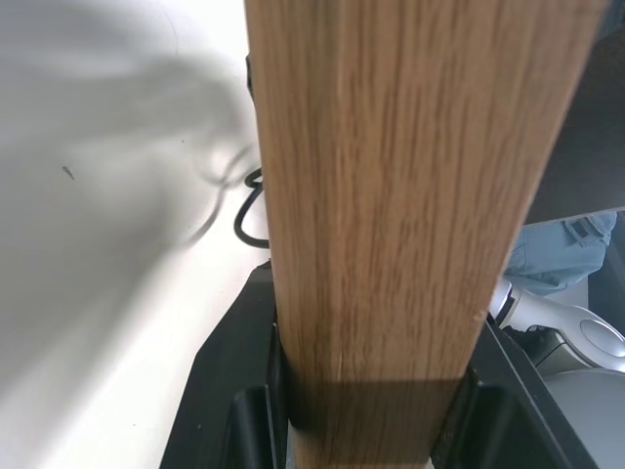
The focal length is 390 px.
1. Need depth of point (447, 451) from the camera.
2.7 inches
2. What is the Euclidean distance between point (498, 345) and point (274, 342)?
1.5 inches
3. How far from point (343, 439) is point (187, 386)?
1.1 inches
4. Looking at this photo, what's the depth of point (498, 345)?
2.6 inches
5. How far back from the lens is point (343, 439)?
2.7 inches
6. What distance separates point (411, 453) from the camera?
2.9 inches
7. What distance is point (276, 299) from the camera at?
2.5 inches
